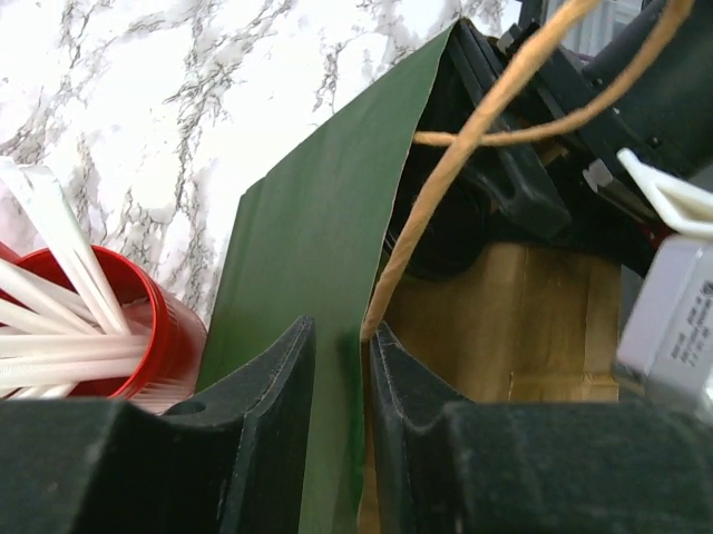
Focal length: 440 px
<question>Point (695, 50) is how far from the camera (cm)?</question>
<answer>12.8 centimeters</answer>
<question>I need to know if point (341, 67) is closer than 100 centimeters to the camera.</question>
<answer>Yes</answer>
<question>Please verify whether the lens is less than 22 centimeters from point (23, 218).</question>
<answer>No</answer>
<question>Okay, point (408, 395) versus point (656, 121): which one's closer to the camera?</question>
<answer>Point (408, 395)</answer>
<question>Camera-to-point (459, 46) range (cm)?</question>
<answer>16.9 centimeters</answer>
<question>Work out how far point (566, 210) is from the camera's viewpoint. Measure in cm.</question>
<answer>12.6 centimeters</answer>
